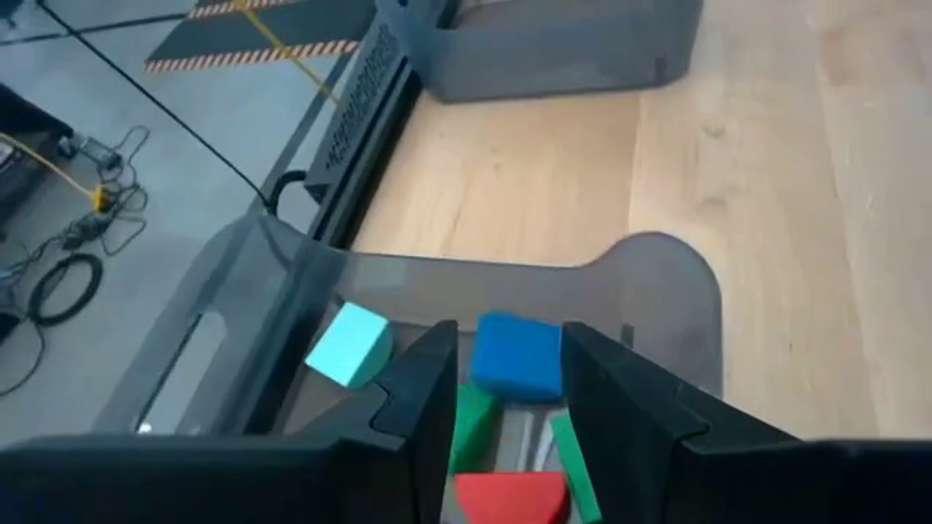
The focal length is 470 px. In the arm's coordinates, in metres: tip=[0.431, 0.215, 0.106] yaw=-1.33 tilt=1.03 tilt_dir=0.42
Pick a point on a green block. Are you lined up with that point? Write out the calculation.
Green block: pixel (476, 406)
Spot straight below the gripper: (562, 454)
Error right in the picture ≈ -0.033 m
Error up in the picture ≈ 0.021 m
Picture right, in the arm's axes = (cos(yaw), sin(yaw)) = (cos(-1.33), sin(-1.33)) = (0.238, -0.971)
Picture up, in the arm's axes = (-sin(yaw), cos(yaw)) = (0.971, 0.238)
Move = error right × picture right + error up × picture up = -0.033 × (0.238, -0.971) + 0.021 × (0.971, 0.238) = (0.013, 0.037) m
Target = tip + move = (0.431, 0.215) + (0.013, 0.037) = (0.444, 0.252) m
Length of the move = √(0.013² + 0.037²) = 0.039 m
Lined up (within 0.02 m)? 0.039 ≥ 0.02, so no
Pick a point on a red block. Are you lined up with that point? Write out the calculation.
Red block: pixel (503, 497)
Spot straight below the gripper: (562, 454)
Error right in the picture ≈ -0.020 m
Error up in the picture ≈ -0.016 m
Picture right, in the arm's axes = (cos(yaw), sin(yaw)) = (cos(-1.33), sin(-1.33)) = (0.238, -0.971)
Picture up, in the arm's axes = (-sin(yaw), cos(yaw)) = (0.971, 0.238)
Move = error right × picture right + error up × picture up = -0.020 × (0.238, -0.971) + (-0.016) × (0.971, 0.238) = (-0.020, 0.016) m
Target = tip + move = (0.431, 0.215) + (-0.020, 0.016) = (0.411, 0.231) m
Length of the move = √((-0.020)² + 0.016²) = 0.026 m
Lined up (within 0.02 m)? 0.026 ≥ 0.02, so no
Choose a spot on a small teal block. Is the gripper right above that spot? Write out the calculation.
Small teal block: pixel (351, 354)
Spot straight below the gripper: (562, 454)
Error right in the picture ≈ -0.091 m
Error up in the picture ≈ 0.050 m
Picture right, in the arm's axes = (cos(yaw), sin(yaw)) = (cos(-1.33), sin(-1.33)) = (0.238, -0.971)
Picture up, in the arm's axes = (-sin(yaw), cos(yaw)) = (0.971, 0.238)
Move = error right × picture right + error up × picture up = -0.091 × (0.238, -0.971) + 0.050 × (0.971, 0.238) = (0.027, 0.100) m
Target = tip + move = (0.431, 0.215) + (0.027, 0.100) = (0.458, 0.315) m
Length of the move = √(0.027² + 0.100²) = 0.104 m
Lined up (within 0.02 m)? 0.104 ≥ 0.02, so no
